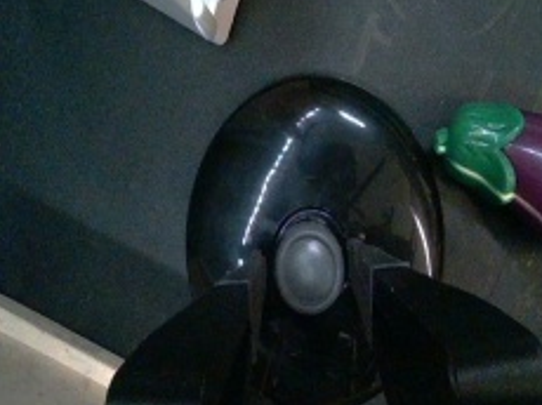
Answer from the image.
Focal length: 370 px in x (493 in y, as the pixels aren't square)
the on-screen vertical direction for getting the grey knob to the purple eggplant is up
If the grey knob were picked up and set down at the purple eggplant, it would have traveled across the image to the right.
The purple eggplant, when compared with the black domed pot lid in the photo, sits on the right.
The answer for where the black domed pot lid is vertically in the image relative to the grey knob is up.
